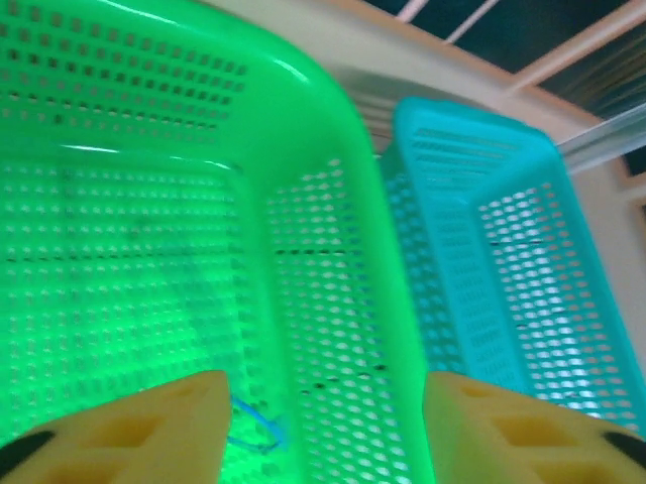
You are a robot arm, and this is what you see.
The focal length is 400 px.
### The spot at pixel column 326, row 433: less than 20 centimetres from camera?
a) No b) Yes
a

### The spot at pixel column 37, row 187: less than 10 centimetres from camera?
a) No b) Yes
a

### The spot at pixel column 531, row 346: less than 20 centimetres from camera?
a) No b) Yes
a

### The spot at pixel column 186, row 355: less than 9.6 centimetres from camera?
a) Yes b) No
b

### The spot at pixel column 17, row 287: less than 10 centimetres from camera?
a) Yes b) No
b

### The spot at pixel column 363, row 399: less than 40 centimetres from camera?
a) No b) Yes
b

